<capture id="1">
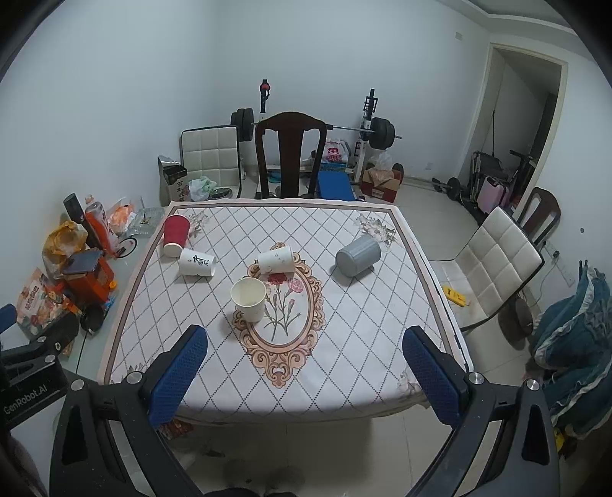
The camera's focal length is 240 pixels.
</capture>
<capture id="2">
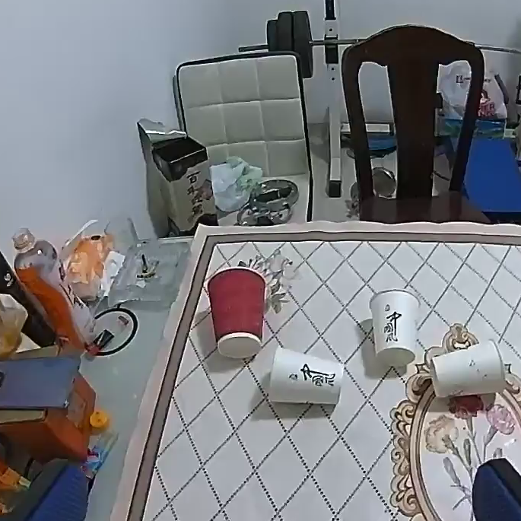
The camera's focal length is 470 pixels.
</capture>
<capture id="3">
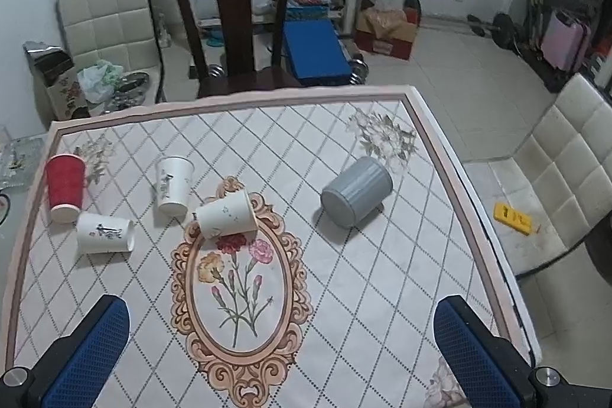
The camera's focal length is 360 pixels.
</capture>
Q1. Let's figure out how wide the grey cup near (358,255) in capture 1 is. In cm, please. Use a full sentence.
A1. The true width of the grey cup near (358,255) in capture 1 is 8.1 centimetres.

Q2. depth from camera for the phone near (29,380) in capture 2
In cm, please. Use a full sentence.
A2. The z-distance from the camera to the phone near (29,380) in capture 2 is 53.3 centimetres.

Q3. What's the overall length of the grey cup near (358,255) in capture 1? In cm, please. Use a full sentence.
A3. Measured along its longest side, the grey cup near (358,255) in capture 1 is about 12.8 centimetres.

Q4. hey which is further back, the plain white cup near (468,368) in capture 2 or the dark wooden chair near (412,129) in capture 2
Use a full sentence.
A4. When the plain white cup near (468,368) in capture 2 and the dark wooden chair near (412,129) in capture 2 are compared by camera distance, the farther is the dark wooden chair.

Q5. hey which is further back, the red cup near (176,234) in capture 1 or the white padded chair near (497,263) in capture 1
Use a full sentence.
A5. In terms of distance to the camera, between the red cup near (176,234) in capture 1 and the white padded chair near (497,263) in capture 1 the larger belongs to the white padded chair.

